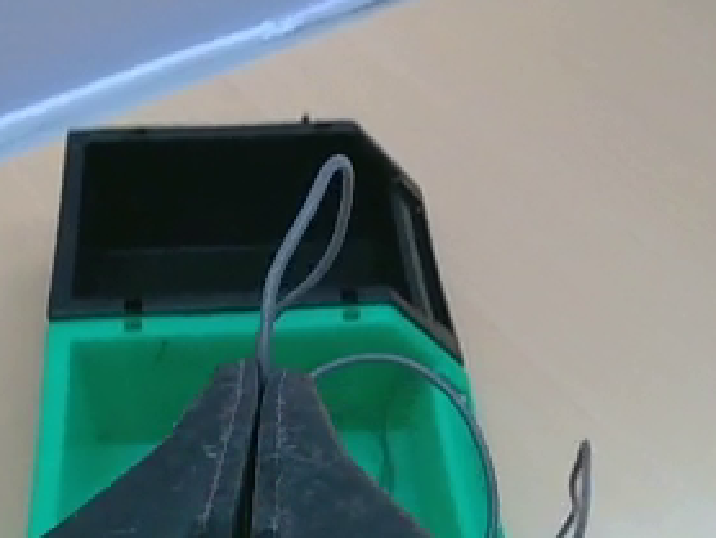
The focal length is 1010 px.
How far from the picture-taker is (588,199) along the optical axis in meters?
0.59

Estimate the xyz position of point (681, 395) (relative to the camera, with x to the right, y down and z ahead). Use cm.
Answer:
(15.7, 6.2, 50.0)

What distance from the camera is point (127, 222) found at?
513 millimetres

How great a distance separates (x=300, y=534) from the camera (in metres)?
0.08

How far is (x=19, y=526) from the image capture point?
420 mm

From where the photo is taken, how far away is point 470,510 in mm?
397

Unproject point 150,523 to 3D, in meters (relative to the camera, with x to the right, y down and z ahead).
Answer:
(-0.018, 0.022, 0.086)

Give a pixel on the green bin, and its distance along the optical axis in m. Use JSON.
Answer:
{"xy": [91, 418], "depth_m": 0.424}

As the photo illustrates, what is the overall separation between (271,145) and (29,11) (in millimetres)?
190

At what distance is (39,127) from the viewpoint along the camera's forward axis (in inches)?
24.08

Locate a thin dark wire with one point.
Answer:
[302,222]

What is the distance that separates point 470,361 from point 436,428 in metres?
0.09

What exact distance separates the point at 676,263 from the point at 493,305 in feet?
0.36

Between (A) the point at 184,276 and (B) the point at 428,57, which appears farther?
(B) the point at 428,57

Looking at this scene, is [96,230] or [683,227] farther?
[683,227]

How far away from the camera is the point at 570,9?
2.386 ft

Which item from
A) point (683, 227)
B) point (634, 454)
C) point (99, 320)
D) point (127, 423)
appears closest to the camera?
point (99, 320)

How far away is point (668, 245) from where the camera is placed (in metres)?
0.57

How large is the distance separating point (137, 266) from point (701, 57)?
41.5cm
